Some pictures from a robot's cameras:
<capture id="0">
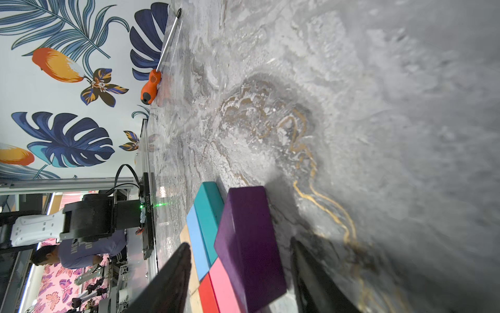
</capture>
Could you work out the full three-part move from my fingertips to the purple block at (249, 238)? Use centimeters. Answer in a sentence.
Relative to the jaws and in their own frame, the purple block at (249, 238) is 0.3 centimeters to the right, 1.1 centimeters up and 0.0 centimeters back.
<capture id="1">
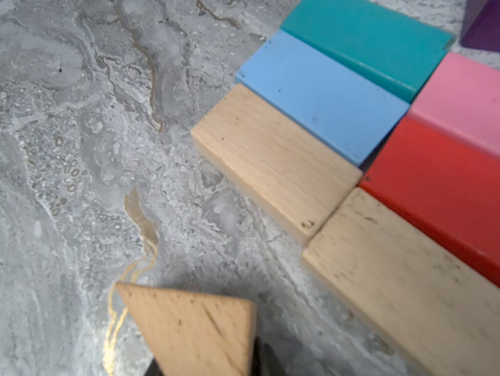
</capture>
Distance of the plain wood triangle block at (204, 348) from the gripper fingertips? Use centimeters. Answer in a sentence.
The distance separating the plain wood triangle block at (204, 348) from the fingertips is 2.1 centimeters.
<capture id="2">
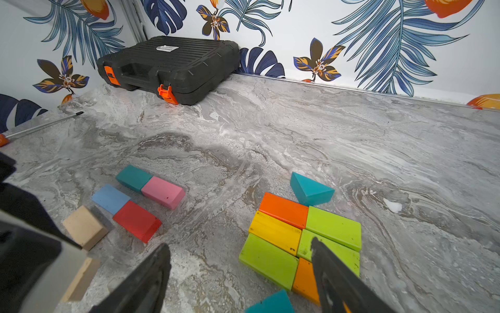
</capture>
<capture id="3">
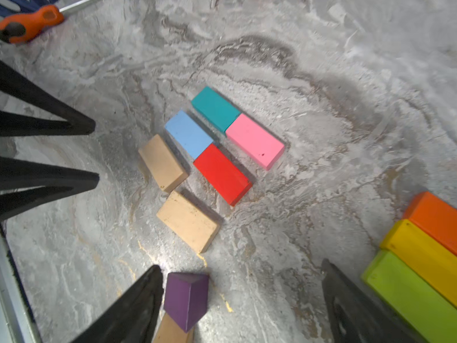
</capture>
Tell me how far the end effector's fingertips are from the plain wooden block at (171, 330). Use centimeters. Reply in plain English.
Distance from the fingertips to the plain wooden block at (171, 330): 9.8 centimeters.
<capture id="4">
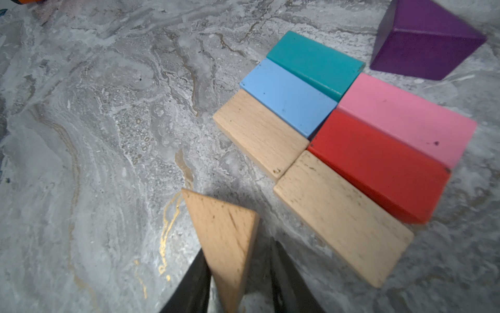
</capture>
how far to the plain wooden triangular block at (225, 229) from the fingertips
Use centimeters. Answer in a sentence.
The distance from the fingertips to the plain wooden triangular block at (225, 229) is 2.4 centimeters.
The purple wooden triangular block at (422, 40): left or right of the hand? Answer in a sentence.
With the gripper as reference, the purple wooden triangular block at (422, 40) sits to the right.
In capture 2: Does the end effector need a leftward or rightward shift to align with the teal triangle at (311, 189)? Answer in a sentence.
In the photo, the teal triangle at (311, 189) is found to the right of the gripper.
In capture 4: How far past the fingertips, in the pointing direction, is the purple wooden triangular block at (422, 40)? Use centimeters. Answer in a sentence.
The forward distance from the fingertips along the gripper's pointing direction to the purple wooden triangular block at (422, 40) is 5.4 centimeters.
